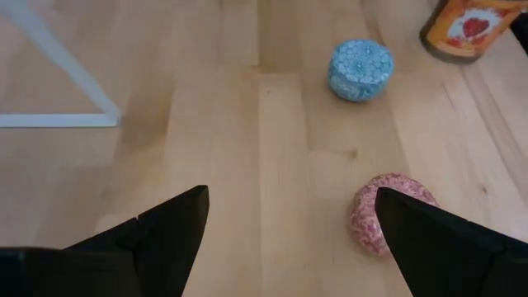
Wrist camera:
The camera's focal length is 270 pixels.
Not the length, the width: how wide is the round blue patterned tin at (361, 69)? Round it.
Around 6 centimetres
The round blue patterned tin at (361, 69) and the round pink patterned tin at (367, 216): distance? Round it.
Around 15 centimetres
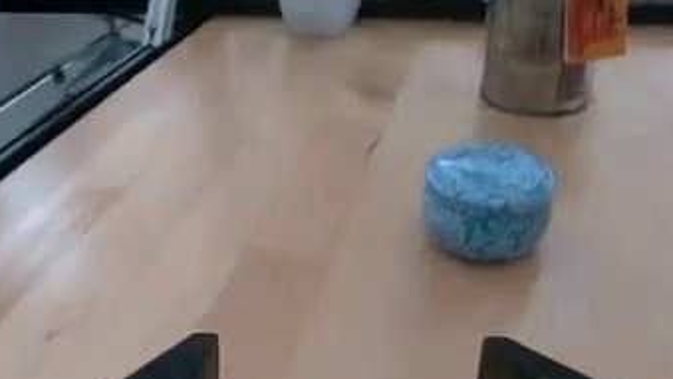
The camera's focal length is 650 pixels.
Not the length, the width: how wide is the blue disc at (491, 205)? Round it.
Around 6 centimetres
